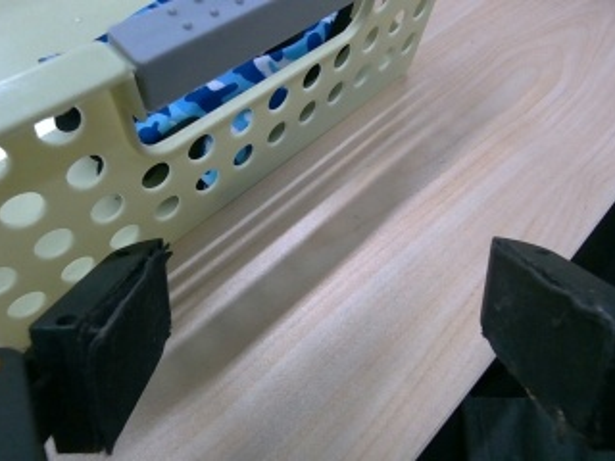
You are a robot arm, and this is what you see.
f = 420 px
Operator: Need the camera-distance difference: pixel (516, 75) minus pixel (400, 381).
Robot: 7.9 centimeters farther.
Operator: is the camera less than 8.1 centimeters away from pixel (402, 287)
Return a boolean.
Robot: false
Operator: camera to pixel (310, 329) distance pls
Robot: Pixel (310, 329) sits about 13.1 centimeters away.
Operator: What depth does the camera see pixel (335, 148) at?
Robot: About 17.1 centimeters.
Operator: pixel (16, 45) vs pixel (112, 342), which is further away
Robot: Pixel (16, 45).
